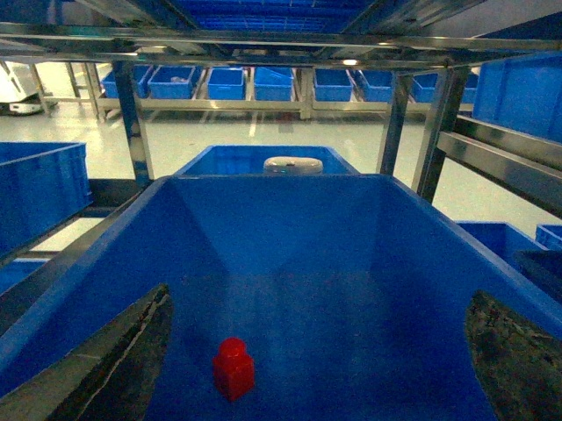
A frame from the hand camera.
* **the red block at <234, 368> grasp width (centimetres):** 4.5
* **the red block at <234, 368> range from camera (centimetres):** 34.1
